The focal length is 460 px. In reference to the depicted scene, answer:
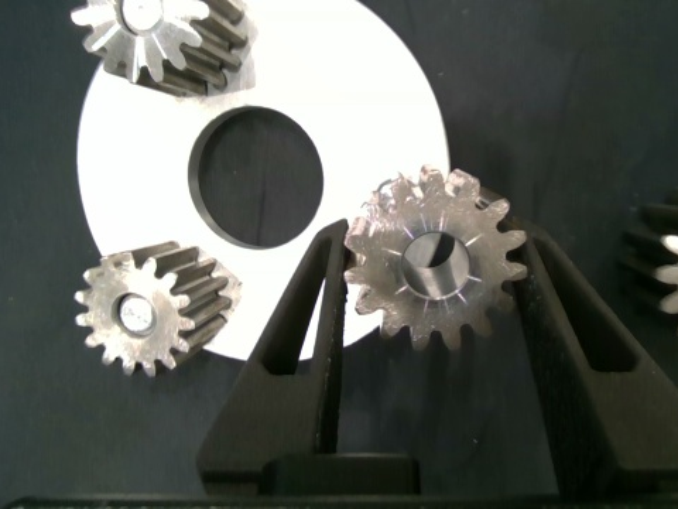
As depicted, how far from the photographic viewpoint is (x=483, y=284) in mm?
101

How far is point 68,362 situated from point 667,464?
219mm

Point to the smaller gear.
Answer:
(434, 262)

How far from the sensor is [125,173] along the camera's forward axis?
0.175 m

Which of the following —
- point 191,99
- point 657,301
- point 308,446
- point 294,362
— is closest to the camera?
point 308,446

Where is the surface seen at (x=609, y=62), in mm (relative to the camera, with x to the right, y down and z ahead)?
(89, -63, 142)

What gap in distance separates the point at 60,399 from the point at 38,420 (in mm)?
16

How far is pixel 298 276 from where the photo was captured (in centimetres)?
9.8

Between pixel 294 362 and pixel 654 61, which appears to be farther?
pixel 654 61

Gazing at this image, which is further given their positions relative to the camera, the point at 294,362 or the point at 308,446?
the point at 294,362

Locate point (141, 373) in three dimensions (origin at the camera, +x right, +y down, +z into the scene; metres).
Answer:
(-0.082, 0.050, 0.200)

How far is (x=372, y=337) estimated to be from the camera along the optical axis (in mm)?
175

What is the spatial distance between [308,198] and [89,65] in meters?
0.097

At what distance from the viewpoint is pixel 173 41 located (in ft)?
0.444

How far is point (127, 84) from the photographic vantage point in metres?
0.168

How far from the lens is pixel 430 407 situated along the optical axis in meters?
0.176

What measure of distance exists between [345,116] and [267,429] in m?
0.114

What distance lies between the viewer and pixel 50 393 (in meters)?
0.212
